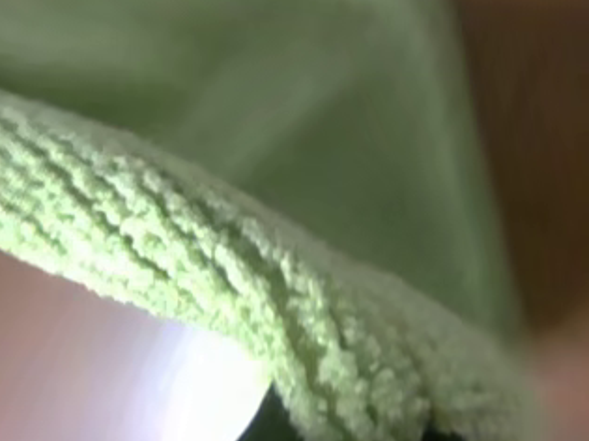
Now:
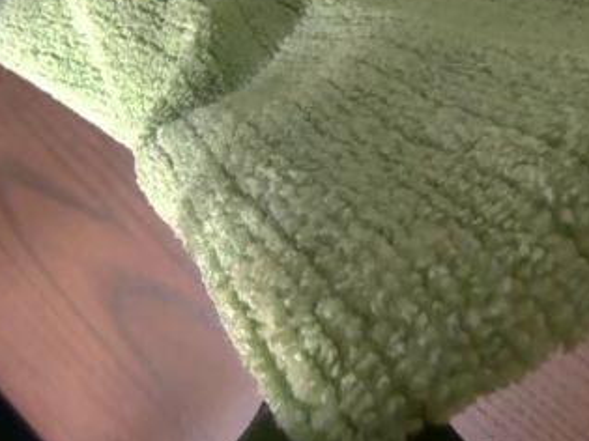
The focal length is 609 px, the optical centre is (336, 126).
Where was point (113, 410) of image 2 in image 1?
out of view
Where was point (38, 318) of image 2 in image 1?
out of view
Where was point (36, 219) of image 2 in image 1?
out of view
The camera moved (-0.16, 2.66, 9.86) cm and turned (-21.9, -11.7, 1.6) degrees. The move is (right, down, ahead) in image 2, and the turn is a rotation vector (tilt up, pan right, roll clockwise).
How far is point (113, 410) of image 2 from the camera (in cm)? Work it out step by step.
Match in image 1: out of view, so can't triangulate
Depth by eye ≈ 31.0 cm
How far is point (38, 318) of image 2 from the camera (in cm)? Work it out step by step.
Match in image 1: out of view, so can't triangulate
Depth by eye ≈ 32.9 cm
